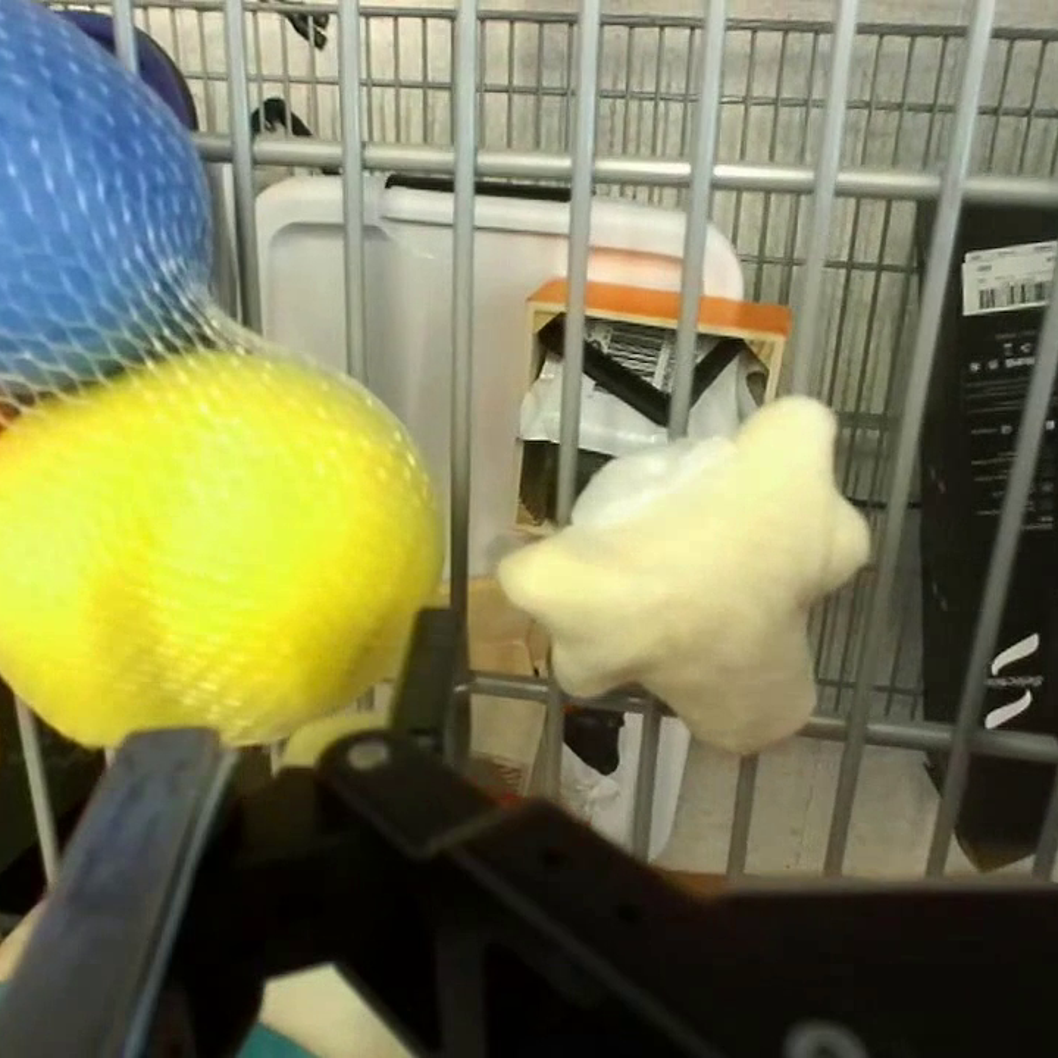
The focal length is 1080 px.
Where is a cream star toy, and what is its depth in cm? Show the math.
Position in the image: (711, 581)
Opposite edges: (548, 658), (870, 537)
Span in pixels = √((870 − 548)² + (658 − 537)²) = 344 px
Actual span ≈ 5.9 cm
Distance = focal length × actual span ÷ span in pixels = 1080 × 5.9 ÷ 344 = 18.5 cm
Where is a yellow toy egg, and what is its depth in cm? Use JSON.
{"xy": [197, 545], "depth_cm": 16.0}
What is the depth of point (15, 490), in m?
0.164
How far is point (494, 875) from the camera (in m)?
0.088
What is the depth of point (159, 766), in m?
0.108
